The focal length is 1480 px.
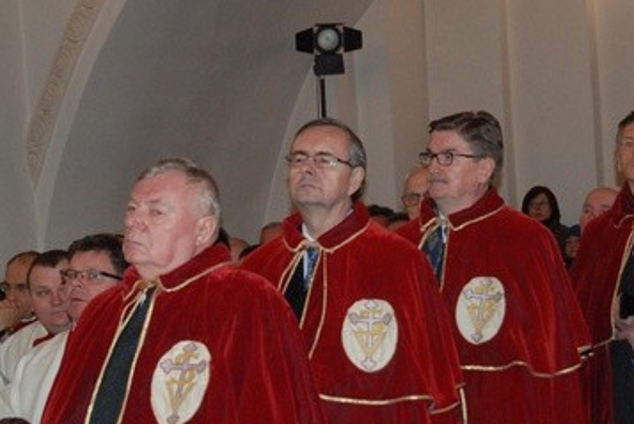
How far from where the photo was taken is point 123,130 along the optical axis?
34.2ft

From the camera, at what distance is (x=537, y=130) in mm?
11885

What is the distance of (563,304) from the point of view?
15.7 ft

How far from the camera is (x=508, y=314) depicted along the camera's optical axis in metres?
4.76

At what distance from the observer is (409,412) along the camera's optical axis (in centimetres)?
428

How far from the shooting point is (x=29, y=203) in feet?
33.6

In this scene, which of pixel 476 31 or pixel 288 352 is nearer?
pixel 288 352

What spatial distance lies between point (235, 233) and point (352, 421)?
771 centimetres

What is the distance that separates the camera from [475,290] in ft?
15.9

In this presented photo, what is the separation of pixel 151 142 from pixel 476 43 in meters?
2.88

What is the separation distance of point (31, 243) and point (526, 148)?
4097mm

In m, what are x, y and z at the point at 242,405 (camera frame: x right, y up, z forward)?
(-0.18, -0.47, 3.60)

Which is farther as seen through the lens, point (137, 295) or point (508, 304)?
point (508, 304)

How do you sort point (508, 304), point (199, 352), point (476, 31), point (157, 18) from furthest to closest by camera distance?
point (476, 31) → point (157, 18) → point (508, 304) → point (199, 352)

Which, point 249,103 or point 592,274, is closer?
point 592,274

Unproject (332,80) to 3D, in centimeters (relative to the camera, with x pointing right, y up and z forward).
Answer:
(13, 103, 1169)

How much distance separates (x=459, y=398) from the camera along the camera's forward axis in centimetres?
439

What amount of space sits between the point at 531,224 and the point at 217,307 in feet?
5.10

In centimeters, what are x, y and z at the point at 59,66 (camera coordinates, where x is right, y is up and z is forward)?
(-174, 98, 1012)

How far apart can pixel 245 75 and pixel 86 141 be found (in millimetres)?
1523

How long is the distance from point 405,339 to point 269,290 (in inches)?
28.6

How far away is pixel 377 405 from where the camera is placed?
14.1 feet

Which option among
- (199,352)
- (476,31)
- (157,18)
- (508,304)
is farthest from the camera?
(476,31)
